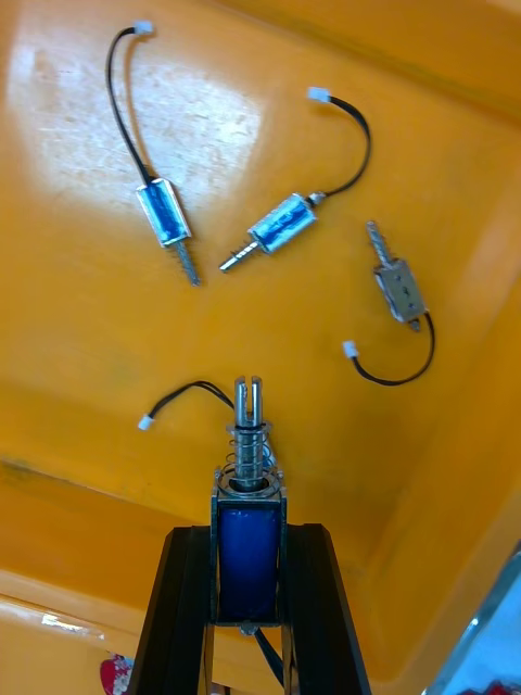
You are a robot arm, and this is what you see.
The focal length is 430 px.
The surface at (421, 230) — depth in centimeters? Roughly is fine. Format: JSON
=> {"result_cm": 22}
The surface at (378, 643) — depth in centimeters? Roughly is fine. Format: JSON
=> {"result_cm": 23}
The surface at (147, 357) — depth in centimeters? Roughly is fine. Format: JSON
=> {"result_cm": 24}
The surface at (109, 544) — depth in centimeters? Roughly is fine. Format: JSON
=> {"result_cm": 23}
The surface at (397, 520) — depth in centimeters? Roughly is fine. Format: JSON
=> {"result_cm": 25}
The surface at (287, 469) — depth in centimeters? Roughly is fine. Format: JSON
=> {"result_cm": 25}
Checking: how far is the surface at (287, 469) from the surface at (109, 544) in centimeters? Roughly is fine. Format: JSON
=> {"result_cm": 11}
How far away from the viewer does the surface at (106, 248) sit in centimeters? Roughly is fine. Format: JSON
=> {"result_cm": 22}
